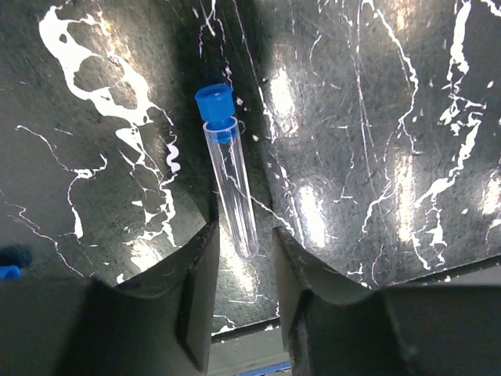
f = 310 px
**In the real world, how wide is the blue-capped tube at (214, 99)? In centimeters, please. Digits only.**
1.3

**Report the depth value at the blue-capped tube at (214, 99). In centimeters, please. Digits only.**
10.4

